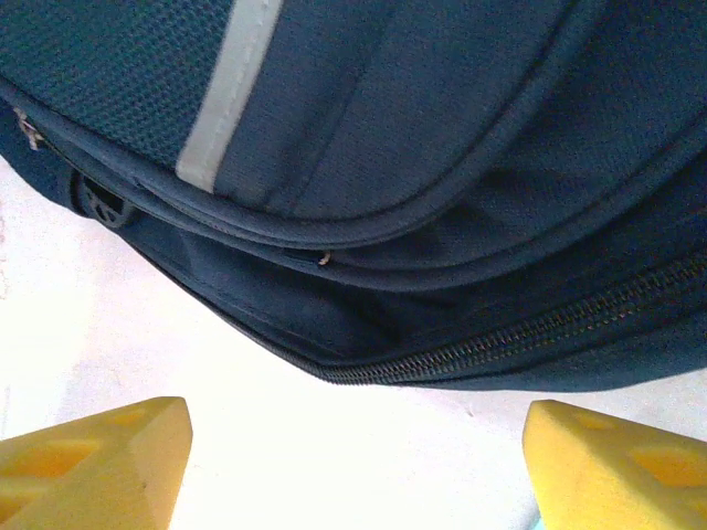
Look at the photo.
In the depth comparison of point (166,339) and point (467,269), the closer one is point (467,269).
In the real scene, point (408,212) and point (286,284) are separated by 51 mm, point to point.
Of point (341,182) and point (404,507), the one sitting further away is point (404,507).
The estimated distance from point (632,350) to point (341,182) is 77 mm.
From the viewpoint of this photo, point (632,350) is 99 mm away.
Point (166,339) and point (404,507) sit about 148 mm from each other.
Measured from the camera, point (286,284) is 133 mm away.
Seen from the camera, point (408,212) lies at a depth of 99 mm.
